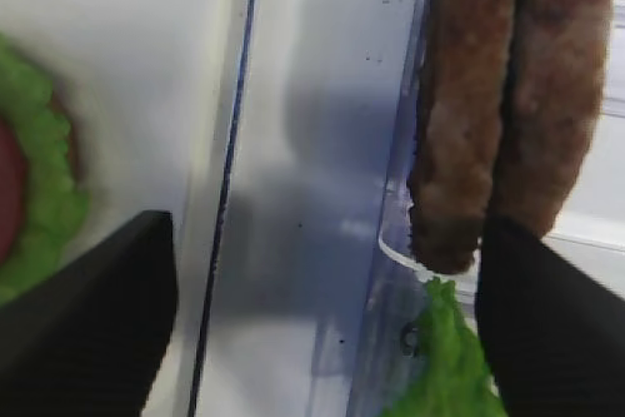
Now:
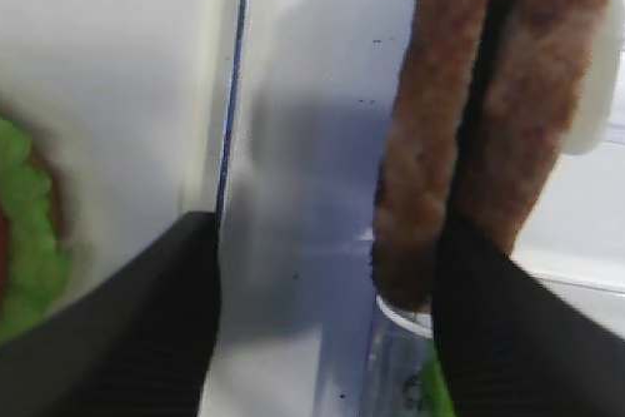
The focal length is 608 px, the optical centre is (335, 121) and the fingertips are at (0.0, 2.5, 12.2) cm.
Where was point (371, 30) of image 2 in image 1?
out of view
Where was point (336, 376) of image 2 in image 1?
[337, 324]
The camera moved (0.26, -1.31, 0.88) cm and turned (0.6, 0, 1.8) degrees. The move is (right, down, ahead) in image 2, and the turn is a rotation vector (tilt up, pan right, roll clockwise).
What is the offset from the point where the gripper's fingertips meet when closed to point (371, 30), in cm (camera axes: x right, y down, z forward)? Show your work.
Match in image 1: out of view, so can't triangulate
Depth ≈ 20.0 cm
Right of the camera = (x - centre x) · depth / focal length = (371 - 335) · 20.0 / 608 = 1.2 cm
Down from the camera = (y - centre y) · depth / focal length = (30 - 121) · 20.0 / 608 = -3.0 cm
Offset = (right, down, depth) - fingertips = (1.2, -3.0, 20.0) - (0.0, 2.5, 12.2) = (1.2, -5.5, 7.8) cm
Between the fingers? no
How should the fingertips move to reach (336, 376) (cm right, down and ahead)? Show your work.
Match in image 1: (337, 324)
Lens distortion: small
Without the rotation = (337, 324) rotated by (-0.6, 0, -1.8) degrees = (344, 331)
Parallax in y = 331 - 376 = -45 px
Pixels from centre = 331 - 121 = 210 px
Depth = (focal length · move down - pixels from centre · move ahead) / parallax = (608 · (-1.31) - 210 · 0.88) / (-45) = (-796.48 - 184.8) / (-45) = -981.28 / (-45) = 21.8 cm
Right of the camera = (x - centre x) · depth / focal length = (336 - 335) · 21.8 / 608 = 0.0 cm
Down from the camera = (y - centre y) · depth / focal length = (376 - 121) · 21.8 / 608 = 9.1 cm
Offset = (right, down, depth) - fingertips = (0.0, 9.1, 21.8) - (0.0, 2.5, 12.2) = (0.0, 6.6, 9.6) cm
Between the fingers? no
